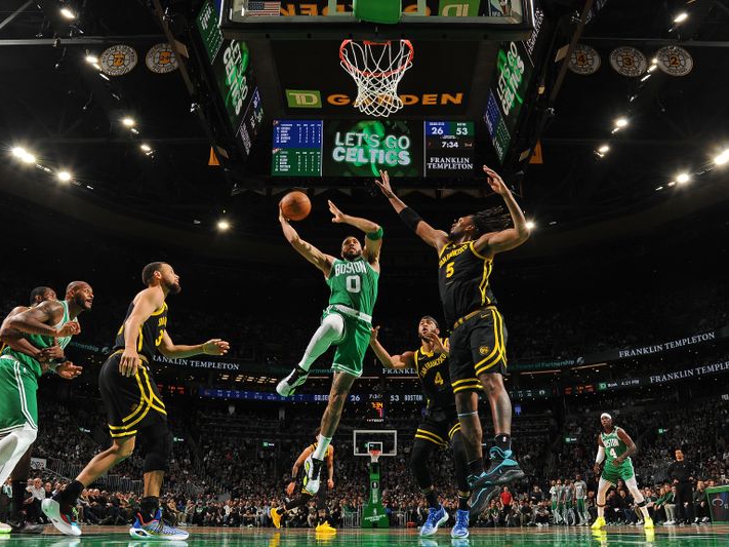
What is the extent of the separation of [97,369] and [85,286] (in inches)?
1042

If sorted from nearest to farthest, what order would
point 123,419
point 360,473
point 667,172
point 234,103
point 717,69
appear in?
1. point 123,419
2. point 234,103
3. point 717,69
4. point 667,172
5. point 360,473

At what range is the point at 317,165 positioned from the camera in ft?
34.6

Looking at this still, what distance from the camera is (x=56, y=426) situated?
84.0 ft

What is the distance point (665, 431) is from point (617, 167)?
1344 centimetres

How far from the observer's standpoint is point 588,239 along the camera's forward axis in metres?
30.3

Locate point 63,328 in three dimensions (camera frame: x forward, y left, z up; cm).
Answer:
(581, 281, -52)

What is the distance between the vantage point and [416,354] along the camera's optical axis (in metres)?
8.42

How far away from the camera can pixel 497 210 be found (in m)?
6.51

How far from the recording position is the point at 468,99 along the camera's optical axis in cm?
1164

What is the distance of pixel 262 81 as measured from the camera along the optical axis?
11.3 m

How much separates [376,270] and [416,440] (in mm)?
2826

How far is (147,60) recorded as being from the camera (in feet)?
44.8

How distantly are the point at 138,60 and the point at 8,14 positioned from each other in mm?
3035

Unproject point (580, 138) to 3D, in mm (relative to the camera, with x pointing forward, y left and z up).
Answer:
(18826, -6448, 4035)

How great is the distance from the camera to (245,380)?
35.5 metres

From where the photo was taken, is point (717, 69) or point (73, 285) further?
point (717, 69)

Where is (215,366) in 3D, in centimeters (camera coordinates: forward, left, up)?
(3205, 761, -478)

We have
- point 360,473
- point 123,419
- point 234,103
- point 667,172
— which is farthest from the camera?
point 360,473

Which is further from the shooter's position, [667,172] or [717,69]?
[667,172]

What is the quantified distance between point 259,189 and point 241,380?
84.3 ft

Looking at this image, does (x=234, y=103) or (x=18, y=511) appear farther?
(x=234, y=103)

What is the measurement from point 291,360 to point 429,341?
88.9 feet
